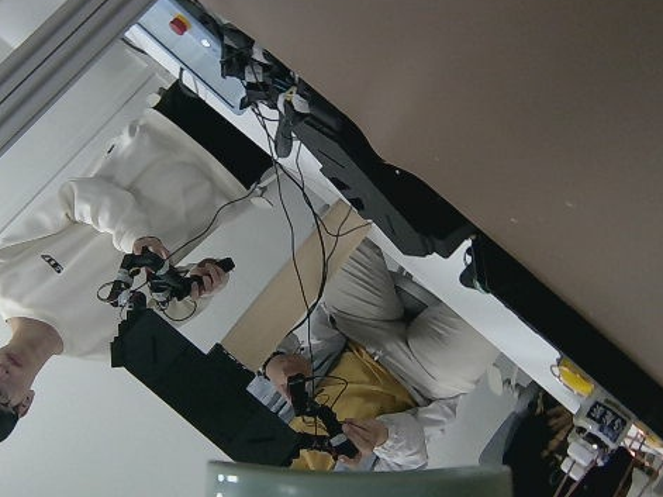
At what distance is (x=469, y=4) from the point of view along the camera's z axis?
0.491 meters

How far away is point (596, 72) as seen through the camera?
1.521 ft

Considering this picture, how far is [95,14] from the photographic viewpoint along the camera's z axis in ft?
2.366

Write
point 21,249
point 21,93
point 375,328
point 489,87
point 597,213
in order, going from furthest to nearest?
point 375,328, point 21,249, point 21,93, point 597,213, point 489,87

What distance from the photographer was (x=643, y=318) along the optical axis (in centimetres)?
71.5

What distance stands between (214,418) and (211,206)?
1.872 feet

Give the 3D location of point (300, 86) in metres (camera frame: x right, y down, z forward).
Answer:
(-0.041, -0.213, 0.856)

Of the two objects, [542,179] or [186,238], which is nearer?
[542,179]

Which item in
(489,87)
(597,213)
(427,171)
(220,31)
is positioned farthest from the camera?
(220,31)

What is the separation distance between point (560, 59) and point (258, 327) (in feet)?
3.350

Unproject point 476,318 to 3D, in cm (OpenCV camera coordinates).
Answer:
(31.7, 15.4, 145.3)

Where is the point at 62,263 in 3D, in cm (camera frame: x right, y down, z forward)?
(-63.6, 3.7, 152.8)

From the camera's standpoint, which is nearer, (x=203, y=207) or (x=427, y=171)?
(x=427, y=171)

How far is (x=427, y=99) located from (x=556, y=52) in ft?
0.588

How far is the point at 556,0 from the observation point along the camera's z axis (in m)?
0.432

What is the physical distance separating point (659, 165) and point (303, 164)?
0.910 meters

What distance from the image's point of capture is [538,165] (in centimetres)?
60.6

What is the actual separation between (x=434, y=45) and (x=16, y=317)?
1.286m

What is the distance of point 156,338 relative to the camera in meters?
1.334

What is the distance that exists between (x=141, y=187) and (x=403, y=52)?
1.136m

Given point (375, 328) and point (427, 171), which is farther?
point (375, 328)

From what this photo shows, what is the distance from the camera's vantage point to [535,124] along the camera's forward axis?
0.559 metres

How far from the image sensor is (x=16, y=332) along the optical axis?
1.470 metres
